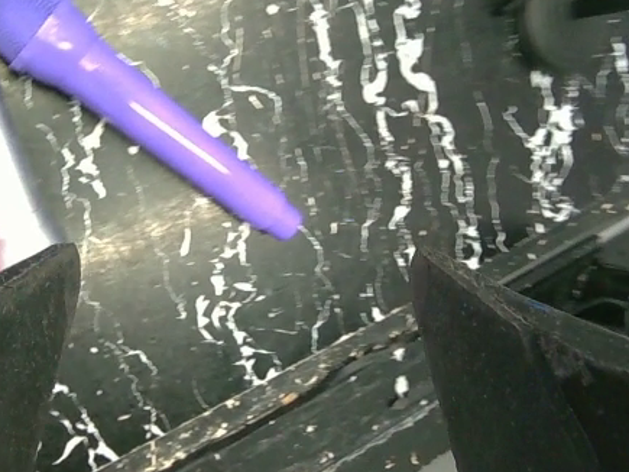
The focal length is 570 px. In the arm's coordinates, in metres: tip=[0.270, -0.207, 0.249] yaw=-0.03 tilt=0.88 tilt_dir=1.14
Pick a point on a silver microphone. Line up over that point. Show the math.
Silver microphone: pixel (19, 229)
Spot straight below the gripper: (90, 191)
Offset right in the picture ≈ -0.045 m
Offset up in the picture ≈ -0.016 m
Picture right, in the arm's axes = (cos(yaw), sin(yaw)) = (cos(-0.03), sin(-0.03)) = (1.000, -0.030)
Picture up, in the arm's axes = (-sin(yaw), cos(yaw)) = (0.030, 1.000)
Move = offset right * picture right + offset up * picture up = -0.045 * (1.000, -0.030) + (-0.016) * (0.030, 1.000) = (-0.045, -0.015) m
New position = tip + move = (0.270, -0.207) + (-0.045, -0.015) = (0.225, -0.222) m
Distance to move = sqrt((-0.045)^2 + (-0.015)^2) = 0.047 m
Lined up already (within 0.02 m)? 0.047 >= 0.02, so no
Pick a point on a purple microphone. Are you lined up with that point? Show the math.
Purple microphone: pixel (32, 23)
Spot straight below the gripper: (90, 191)
Offset right in the picture ≈ -0.037 m
Offset up in the picture ≈ 0.091 m
Picture right, in the arm's axes = (cos(yaw), sin(yaw)) = (cos(-0.03), sin(-0.03)) = (1.000, -0.030)
Picture up, in the arm's axes = (-sin(yaw), cos(yaw)) = (0.030, 1.000)
Move = offset right * picture right + offset up * picture up = -0.037 * (1.000, -0.030) + 0.091 * (0.030, 1.000) = (-0.034, 0.092) m
New position = tip + move = (0.270, -0.207) + (-0.034, 0.092) = (0.236, -0.115) m
Distance to move = sqrt((-0.034)^2 + 0.092^2) = 0.098 m
Lined up (within 0.02 m)? 0.098 >= 0.02, so no
